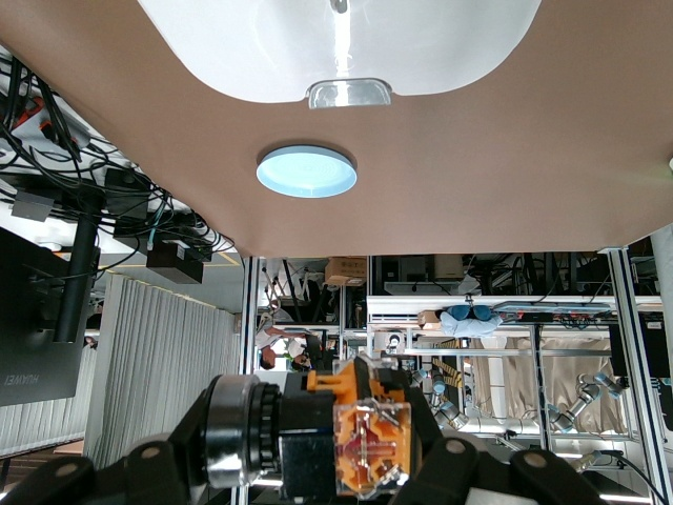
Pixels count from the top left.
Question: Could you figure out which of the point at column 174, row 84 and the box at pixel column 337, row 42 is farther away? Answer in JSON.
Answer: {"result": "point at column 174, row 84"}

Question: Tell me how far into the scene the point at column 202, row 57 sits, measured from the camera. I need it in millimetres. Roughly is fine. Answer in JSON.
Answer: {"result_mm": 278}

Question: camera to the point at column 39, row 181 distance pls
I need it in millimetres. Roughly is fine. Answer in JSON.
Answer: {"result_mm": 845}

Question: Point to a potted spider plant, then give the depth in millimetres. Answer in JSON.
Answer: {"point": null, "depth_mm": null}

